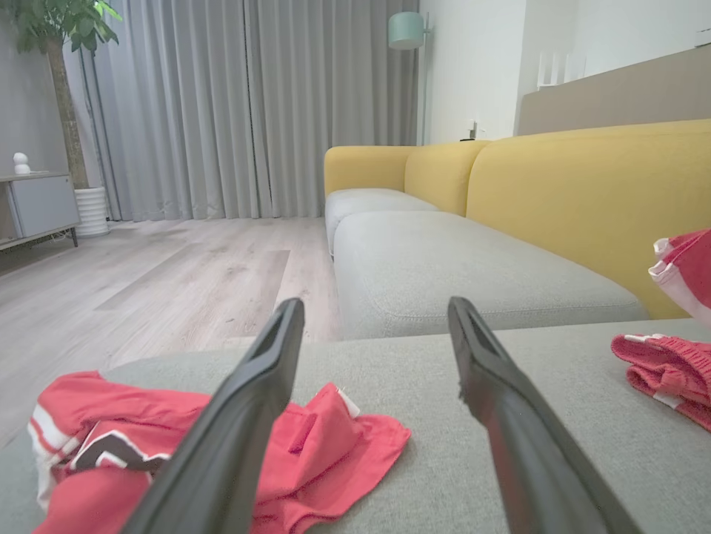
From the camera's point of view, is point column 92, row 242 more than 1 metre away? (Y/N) Y
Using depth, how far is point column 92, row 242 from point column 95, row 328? Measured in 3D, the distance from point column 92, row 242 to point column 95, row 328 is 1.66 metres.
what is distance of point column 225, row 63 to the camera Point column 225, row 63 is at a depth of 3.29 metres.
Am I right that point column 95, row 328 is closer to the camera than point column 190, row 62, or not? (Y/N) Y
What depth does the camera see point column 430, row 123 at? Measured from the camera, point column 430, row 123 is 3.14 metres away.
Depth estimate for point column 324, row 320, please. In this image, the depth of point column 324, row 320 is roughly 1.37 metres.
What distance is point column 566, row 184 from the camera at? The camera is separated from point column 566, row 184 by 0.97 metres.
